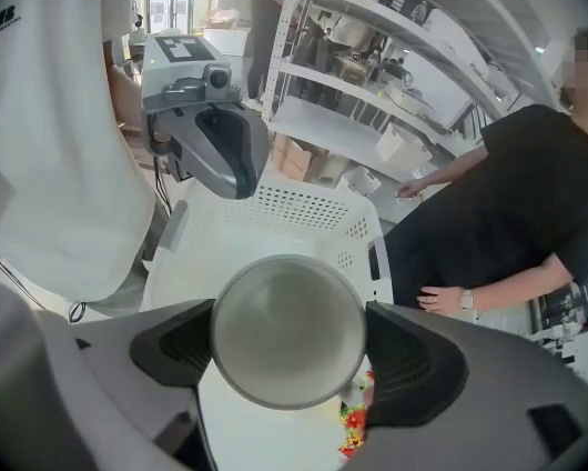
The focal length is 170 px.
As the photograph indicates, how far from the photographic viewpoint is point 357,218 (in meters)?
0.367

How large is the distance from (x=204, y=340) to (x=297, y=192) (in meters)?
0.299

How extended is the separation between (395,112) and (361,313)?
1113 mm

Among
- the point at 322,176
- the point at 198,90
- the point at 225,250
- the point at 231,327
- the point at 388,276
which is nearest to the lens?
the point at 231,327

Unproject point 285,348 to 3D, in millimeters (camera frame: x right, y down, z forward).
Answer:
(-4, 53, 72)

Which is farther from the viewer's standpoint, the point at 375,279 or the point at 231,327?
the point at 375,279

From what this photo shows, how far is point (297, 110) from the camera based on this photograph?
3.523 feet

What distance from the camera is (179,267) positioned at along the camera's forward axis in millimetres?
249

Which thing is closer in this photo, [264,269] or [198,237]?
[264,269]

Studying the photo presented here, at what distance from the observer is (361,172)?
1.361 m

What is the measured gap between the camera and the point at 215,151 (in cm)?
10.1

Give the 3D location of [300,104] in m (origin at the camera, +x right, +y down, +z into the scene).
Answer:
(0.051, -1.057, 1.131)

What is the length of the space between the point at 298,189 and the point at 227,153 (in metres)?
0.224

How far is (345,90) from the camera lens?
670 mm

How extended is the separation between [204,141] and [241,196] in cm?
4.9

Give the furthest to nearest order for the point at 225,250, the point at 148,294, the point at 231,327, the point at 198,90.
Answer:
1. the point at 225,250
2. the point at 148,294
3. the point at 198,90
4. the point at 231,327

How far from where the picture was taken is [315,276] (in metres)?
0.082

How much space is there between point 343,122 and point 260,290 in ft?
5.042

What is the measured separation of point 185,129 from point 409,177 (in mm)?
1513

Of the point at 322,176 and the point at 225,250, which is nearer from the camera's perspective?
the point at 225,250

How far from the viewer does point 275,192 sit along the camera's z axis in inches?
13.06

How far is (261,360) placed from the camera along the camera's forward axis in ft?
0.217

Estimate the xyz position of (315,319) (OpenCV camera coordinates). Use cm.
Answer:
(1.1, 4.1, 7.8)
